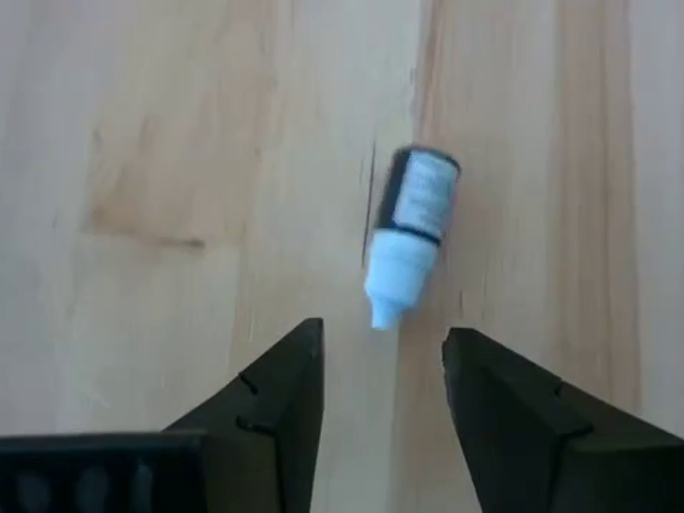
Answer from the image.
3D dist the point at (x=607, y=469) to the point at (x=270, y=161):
10.7 centimetres.
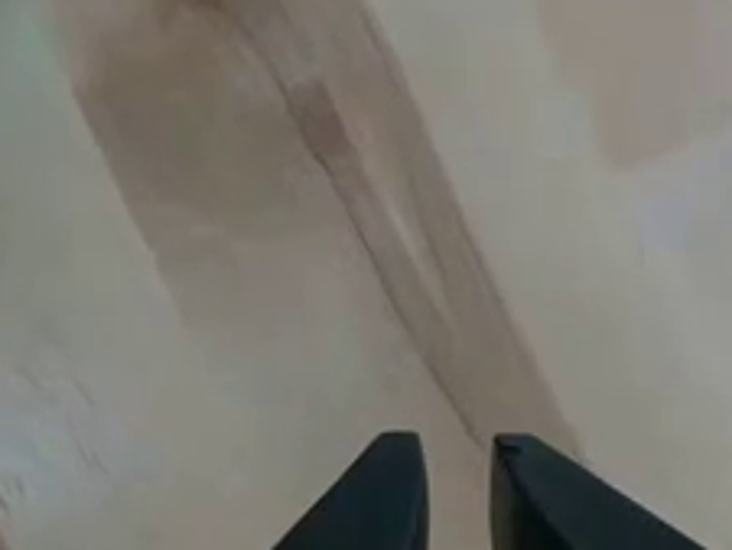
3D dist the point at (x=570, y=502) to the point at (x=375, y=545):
1.9 centimetres.
